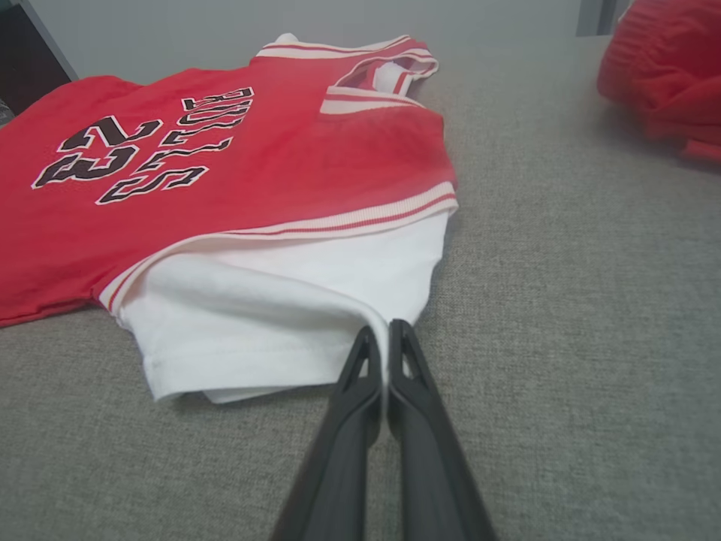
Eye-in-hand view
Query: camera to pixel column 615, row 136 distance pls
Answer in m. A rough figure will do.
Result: about 0.19 m
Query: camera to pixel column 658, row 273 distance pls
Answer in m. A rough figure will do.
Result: about 0.13 m
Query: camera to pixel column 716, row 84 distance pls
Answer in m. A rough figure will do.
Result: about 0.14 m
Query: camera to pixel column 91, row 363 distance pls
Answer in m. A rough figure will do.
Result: about 0.16 m
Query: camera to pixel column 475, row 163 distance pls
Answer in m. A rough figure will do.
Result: about 0.19 m
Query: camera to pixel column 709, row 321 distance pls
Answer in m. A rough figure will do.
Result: about 0.12 m
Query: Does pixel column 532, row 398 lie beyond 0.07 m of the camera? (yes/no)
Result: yes
